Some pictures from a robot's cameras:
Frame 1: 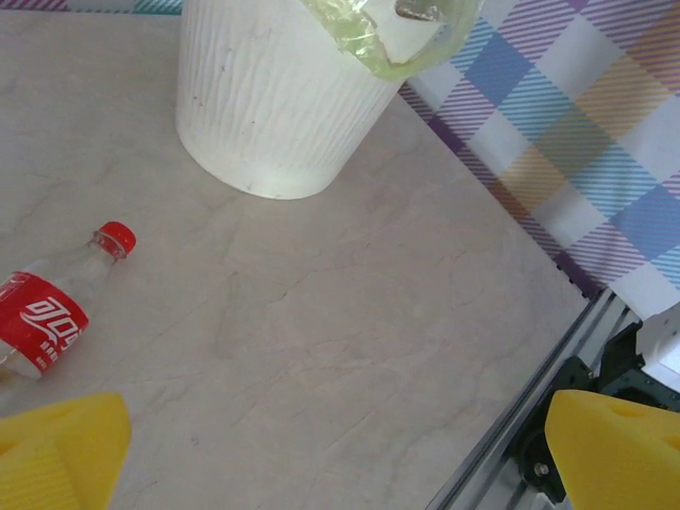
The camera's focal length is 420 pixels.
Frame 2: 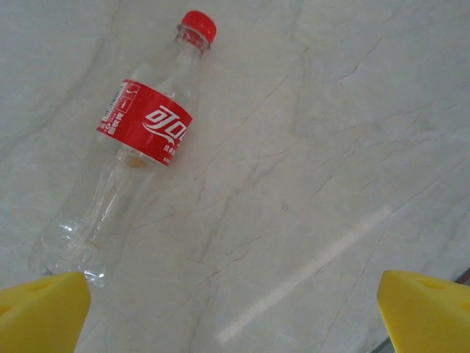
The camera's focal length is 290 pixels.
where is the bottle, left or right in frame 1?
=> left
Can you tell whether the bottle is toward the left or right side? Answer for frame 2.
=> left
